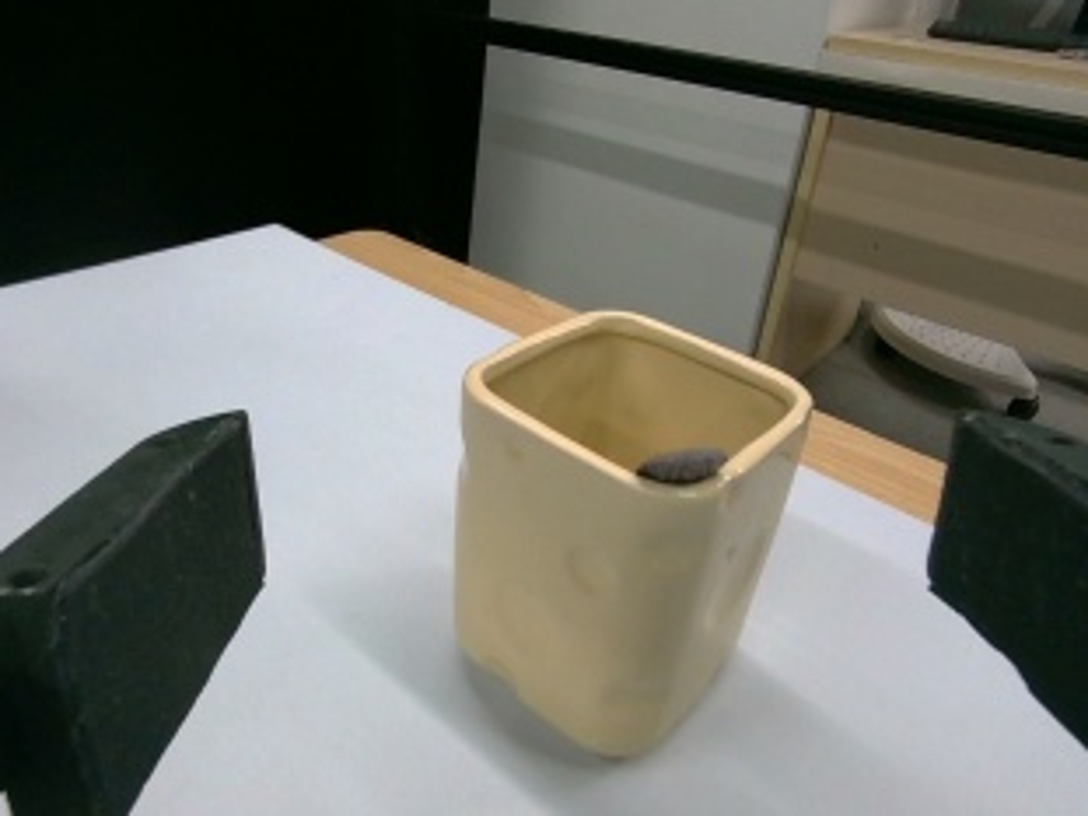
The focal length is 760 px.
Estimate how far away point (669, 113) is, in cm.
145.4
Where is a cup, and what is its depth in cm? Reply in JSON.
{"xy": [624, 541], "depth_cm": 18.3}
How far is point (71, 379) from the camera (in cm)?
39.7
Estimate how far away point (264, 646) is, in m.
0.261
